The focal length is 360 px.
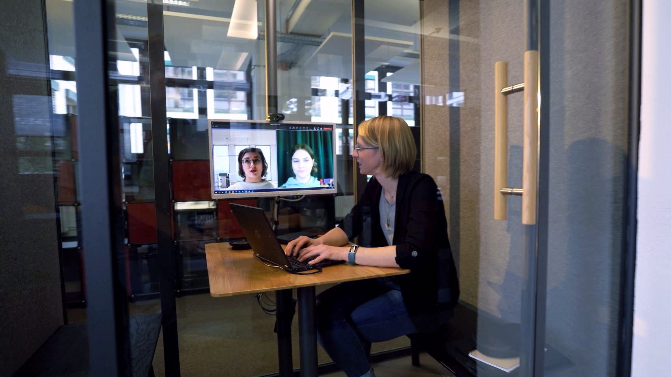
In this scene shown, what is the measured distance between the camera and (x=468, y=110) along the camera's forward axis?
1648 mm

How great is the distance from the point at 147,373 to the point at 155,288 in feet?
1.17

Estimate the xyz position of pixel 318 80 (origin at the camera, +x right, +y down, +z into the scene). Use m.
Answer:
(-0.10, -0.65, 2.13)

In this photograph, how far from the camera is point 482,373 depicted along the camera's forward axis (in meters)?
1.36

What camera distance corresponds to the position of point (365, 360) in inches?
50.4

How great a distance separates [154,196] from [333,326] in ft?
2.80

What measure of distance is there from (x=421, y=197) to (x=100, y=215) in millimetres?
985

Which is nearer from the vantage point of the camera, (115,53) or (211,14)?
(115,53)

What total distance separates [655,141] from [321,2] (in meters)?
1.83

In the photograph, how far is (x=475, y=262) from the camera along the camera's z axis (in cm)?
164

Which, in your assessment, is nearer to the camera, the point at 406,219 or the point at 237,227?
the point at 406,219

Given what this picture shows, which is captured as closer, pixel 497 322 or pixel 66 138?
pixel 66 138

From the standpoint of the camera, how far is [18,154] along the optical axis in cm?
113

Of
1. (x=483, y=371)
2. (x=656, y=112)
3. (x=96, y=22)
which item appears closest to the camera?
(x=96, y=22)

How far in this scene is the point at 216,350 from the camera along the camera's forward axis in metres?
1.93

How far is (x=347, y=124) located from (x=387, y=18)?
65 centimetres

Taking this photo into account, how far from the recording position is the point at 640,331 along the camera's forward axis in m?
1.16

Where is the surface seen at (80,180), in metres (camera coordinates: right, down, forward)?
(-0.49, -0.02, 0.69)

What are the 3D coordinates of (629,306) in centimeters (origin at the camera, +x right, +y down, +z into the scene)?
(96, 39, 117)

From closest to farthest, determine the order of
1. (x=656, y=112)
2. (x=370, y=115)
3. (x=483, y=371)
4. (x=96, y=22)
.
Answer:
(x=96, y=22) → (x=656, y=112) → (x=483, y=371) → (x=370, y=115)

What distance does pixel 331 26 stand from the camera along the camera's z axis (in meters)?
2.15

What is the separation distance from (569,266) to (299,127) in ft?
4.03

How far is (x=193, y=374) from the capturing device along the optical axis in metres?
1.75
